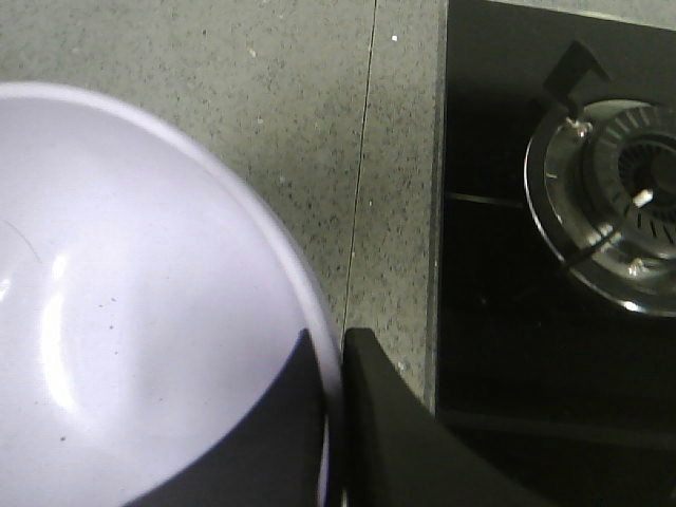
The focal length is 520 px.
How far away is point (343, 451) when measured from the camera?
0.321ft

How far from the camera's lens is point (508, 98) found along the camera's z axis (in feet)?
1.346

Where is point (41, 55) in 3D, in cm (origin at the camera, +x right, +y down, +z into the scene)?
(-22.0, -13.4, 38.7)

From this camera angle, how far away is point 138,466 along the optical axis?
0.454ft

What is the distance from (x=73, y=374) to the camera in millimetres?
149

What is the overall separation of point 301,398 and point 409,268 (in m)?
0.275

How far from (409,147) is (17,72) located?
291 mm

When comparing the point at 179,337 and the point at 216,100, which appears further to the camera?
the point at 216,100

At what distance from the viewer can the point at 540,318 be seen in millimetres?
342

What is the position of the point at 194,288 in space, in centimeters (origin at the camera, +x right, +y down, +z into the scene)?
(-3.9, 1.5, 14.2)

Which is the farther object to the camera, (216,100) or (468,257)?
(216,100)

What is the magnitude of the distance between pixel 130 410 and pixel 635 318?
1.073ft

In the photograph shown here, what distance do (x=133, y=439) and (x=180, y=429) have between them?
1.4 cm

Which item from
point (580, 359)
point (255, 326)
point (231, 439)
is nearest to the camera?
point (231, 439)

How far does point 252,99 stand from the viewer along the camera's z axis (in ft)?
1.288

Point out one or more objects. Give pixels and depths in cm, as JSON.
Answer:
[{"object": "burner", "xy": [623, 202], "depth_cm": 34.4}, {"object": "bowl", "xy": [138, 318], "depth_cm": 14.7}]

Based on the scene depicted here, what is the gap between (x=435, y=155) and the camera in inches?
15.34

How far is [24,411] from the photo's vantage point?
144 mm
